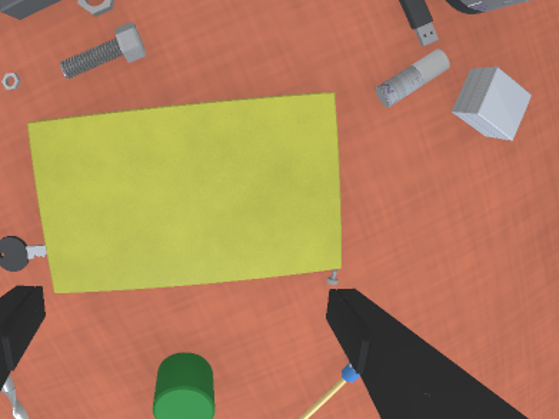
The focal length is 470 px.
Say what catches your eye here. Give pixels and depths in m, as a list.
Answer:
- bolt (106, 52): 0.233 m
- battery (412, 77): 0.267 m
- key (16, 253): 0.260 m
- cylinder (185, 393): 0.258 m
- box (189, 192): 0.251 m

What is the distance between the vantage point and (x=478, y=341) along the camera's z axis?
0.340m

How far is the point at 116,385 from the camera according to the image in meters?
0.297

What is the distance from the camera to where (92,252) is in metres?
0.249

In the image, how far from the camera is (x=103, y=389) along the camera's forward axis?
296 mm

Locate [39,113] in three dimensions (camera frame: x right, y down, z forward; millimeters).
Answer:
(-141, -56, 247)

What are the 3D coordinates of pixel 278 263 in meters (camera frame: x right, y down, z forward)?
(-0.001, 0.031, 0.269)

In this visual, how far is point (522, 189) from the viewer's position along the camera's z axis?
0.316 meters

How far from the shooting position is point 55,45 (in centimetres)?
23.9

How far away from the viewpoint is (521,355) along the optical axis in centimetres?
35.4

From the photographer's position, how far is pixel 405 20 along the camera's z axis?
27.3cm
